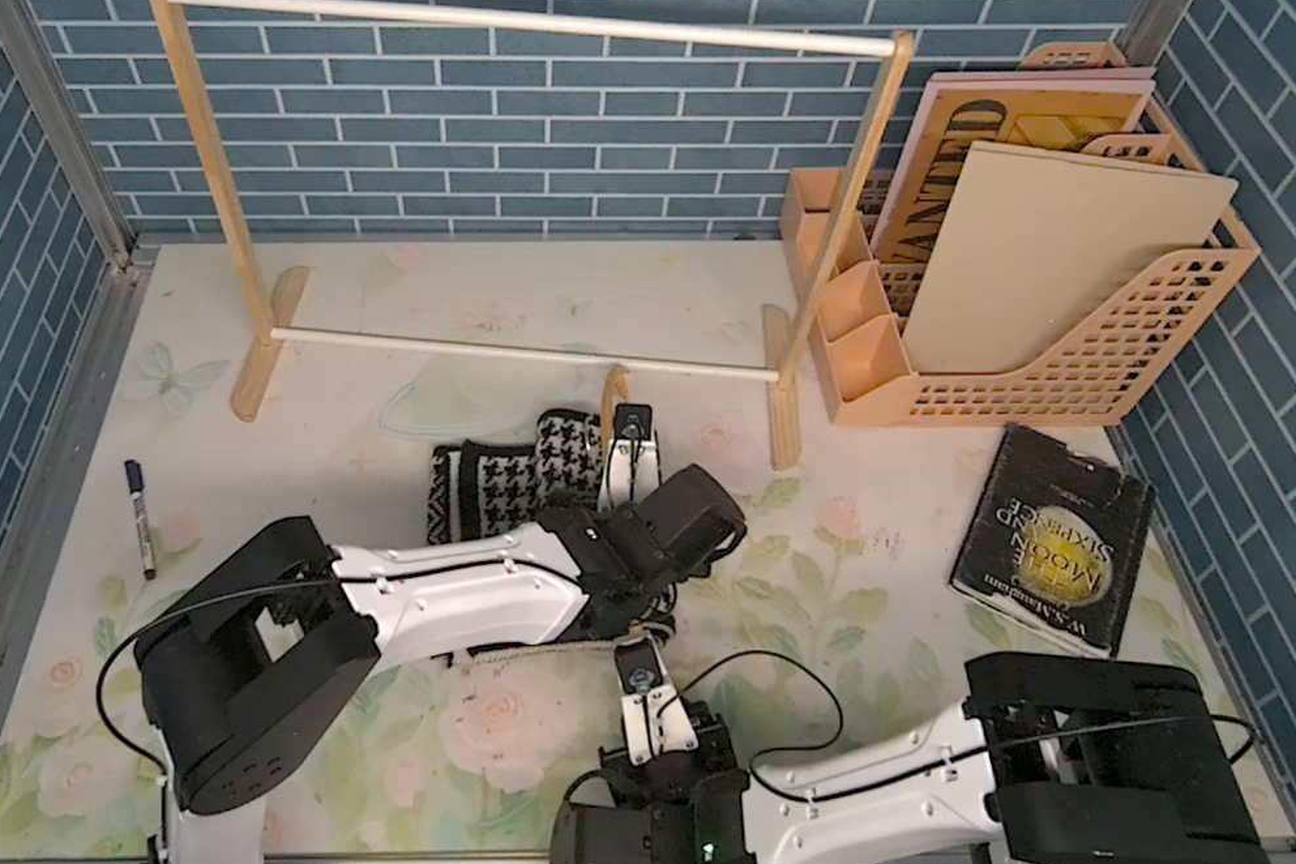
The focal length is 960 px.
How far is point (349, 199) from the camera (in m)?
1.227
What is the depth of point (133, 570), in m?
0.948
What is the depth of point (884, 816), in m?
0.505
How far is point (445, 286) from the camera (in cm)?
120.6
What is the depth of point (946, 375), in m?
1.009
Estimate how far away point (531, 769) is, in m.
0.831
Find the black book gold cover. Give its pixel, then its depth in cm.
(1055, 535), 95.7 cm
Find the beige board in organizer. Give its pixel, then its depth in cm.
(1039, 230), 92.8 cm
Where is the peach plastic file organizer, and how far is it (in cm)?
(1043, 264), 95.4 cm
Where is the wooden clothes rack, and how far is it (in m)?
(276, 313), 1.120 m
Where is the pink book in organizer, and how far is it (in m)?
(957, 111), 0.969 m
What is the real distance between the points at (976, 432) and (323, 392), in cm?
72.4
